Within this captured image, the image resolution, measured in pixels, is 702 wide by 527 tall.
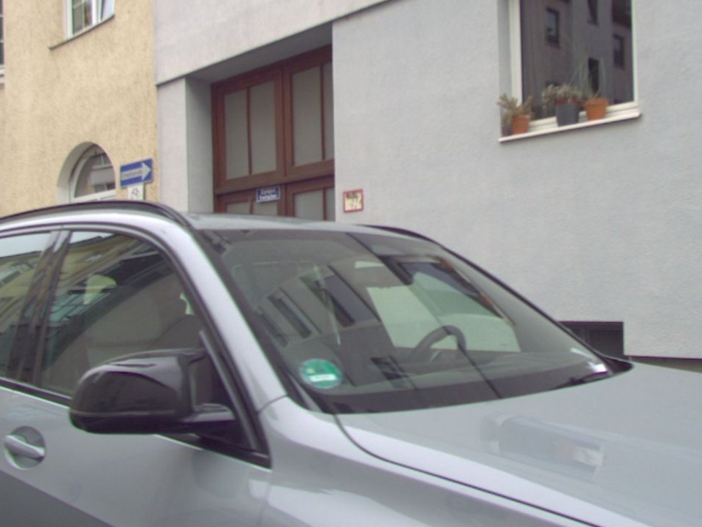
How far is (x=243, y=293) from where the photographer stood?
2741mm

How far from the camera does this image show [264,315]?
300 cm

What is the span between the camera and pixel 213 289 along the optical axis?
2.63 meters

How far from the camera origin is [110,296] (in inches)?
99.1

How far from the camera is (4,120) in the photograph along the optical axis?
12.3 metres

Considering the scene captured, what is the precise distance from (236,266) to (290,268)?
16 centimetres

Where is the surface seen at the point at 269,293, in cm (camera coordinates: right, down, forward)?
(-34, 12, 286)

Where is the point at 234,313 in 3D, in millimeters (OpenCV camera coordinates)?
(-466, 188, 2782)

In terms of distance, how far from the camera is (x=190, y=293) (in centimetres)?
253

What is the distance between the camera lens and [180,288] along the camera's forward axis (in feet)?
7.94

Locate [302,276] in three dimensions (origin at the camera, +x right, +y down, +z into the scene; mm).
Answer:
(-139, 34, 1884)

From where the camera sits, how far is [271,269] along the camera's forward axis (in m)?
1.82

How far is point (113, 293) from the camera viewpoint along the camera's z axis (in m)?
2.54
